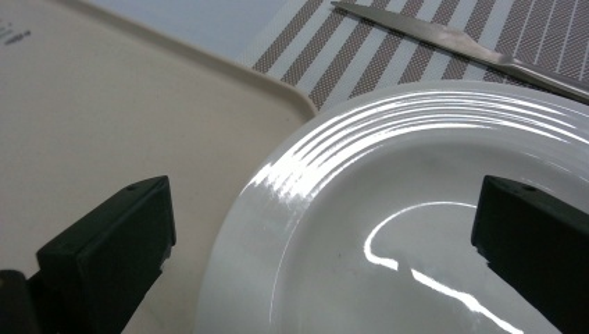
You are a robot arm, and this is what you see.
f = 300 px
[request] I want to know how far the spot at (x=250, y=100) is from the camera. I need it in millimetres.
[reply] 189 mm, roughly.
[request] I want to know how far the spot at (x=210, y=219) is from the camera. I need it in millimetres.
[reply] 156 mm, roughly.
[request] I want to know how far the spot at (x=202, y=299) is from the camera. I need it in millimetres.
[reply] 110 mm, roughly.
